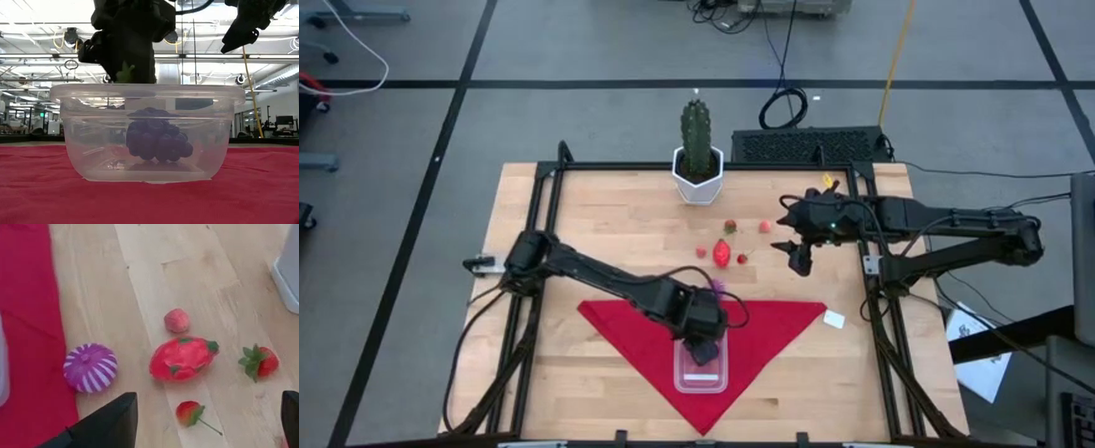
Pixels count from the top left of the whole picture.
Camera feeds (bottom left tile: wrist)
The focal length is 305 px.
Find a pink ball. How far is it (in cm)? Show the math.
Position in the image: (177, 321)
Edge pixels: (164, 324), (190, 320)
Size in pixels = sqrt((190 - 164)^2 + (324 - 320)^2) = 26 px
Physical size: about 3.1 cm
Distance from the camera = focal length * physical size / size in pixels = 305 * 3.1 / 26 = 36.4 cm
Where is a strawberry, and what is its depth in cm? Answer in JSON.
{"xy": [259, 360], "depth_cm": 32.9}
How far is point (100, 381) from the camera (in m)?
0.314
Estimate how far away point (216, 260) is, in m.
0.427
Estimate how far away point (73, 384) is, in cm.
31.5
